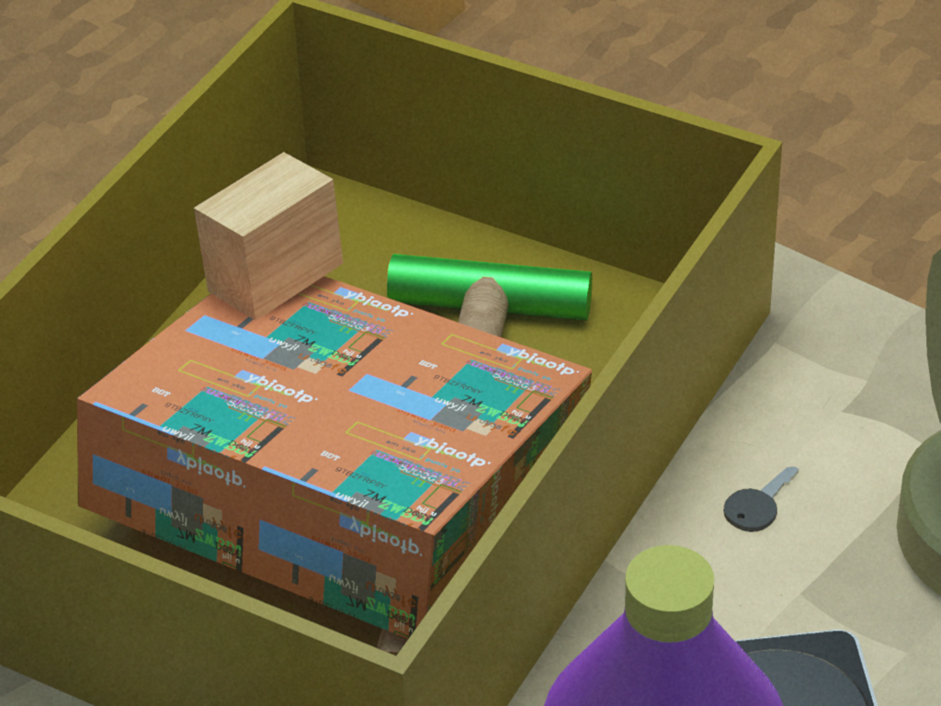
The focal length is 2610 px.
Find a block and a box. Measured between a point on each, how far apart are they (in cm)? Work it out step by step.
Block: at (269, 235), depth ≈ 130.8 cm
Box: at (323, 443), depth ≈ 124.1 cm
Gap in the image plane ≈ 10.6 cm
Depth gap = 130.8 − 124.1 = 6.7 cm
Distance = √(gap in the image plane² + depth gap²) = √(10.6² + 6.7²) = 12.5 cm
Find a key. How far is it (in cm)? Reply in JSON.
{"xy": [756, 504], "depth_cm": 132.8}
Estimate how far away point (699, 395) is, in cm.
136.6
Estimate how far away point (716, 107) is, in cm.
284.5
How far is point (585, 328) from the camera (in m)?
1.428
